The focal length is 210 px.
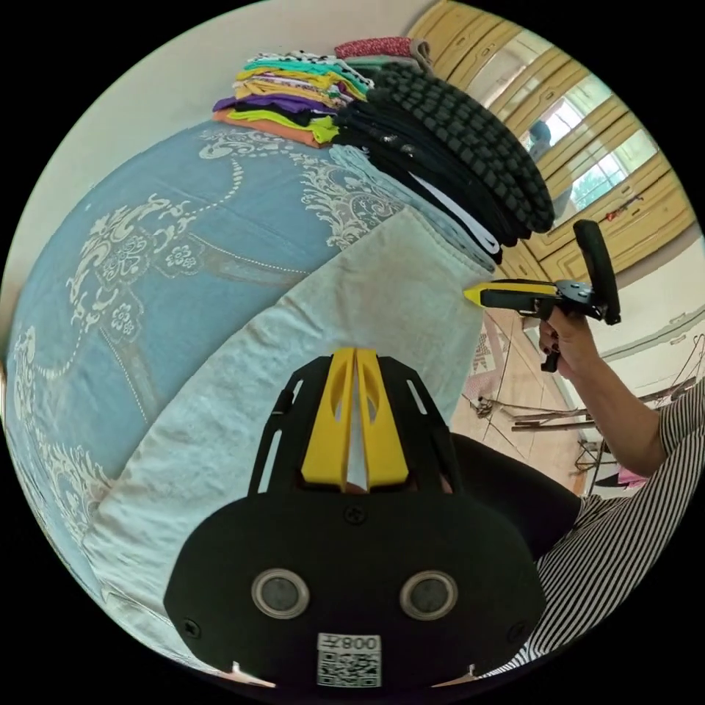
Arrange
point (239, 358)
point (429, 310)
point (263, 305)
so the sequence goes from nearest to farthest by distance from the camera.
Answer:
1. point (239, 358)
2. point (263, 305)
3. point (429, 310)

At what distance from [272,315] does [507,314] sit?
7.892 ft

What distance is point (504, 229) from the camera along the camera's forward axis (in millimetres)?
385

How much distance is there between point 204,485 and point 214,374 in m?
0.147

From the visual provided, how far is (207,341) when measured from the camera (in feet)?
0.842

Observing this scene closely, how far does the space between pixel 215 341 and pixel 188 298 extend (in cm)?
9.5

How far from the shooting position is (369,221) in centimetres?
41.3

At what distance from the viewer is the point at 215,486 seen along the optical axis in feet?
0.632

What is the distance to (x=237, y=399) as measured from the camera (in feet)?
0.746

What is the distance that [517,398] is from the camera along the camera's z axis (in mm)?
1511

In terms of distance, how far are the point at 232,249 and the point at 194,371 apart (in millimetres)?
219

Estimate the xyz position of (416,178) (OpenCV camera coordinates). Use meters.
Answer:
(0.150, -0.460, 0.398)

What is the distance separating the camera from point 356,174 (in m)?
0.453

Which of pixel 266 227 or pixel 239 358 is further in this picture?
pixel 266 227

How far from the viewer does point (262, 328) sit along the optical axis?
0.260 m

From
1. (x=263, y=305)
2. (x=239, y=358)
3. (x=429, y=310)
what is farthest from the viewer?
(x=429, y=310)

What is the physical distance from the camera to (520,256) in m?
1.482

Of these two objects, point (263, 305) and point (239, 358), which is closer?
point (239, 358)

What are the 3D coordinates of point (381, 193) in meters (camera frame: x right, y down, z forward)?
(0.065, -0.448, 0.459)

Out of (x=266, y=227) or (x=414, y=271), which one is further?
(x=414, y=271)

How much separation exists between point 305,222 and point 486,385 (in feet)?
5.118

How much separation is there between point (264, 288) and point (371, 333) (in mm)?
190

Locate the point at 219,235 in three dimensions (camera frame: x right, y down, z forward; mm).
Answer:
(-258, -228, 295)
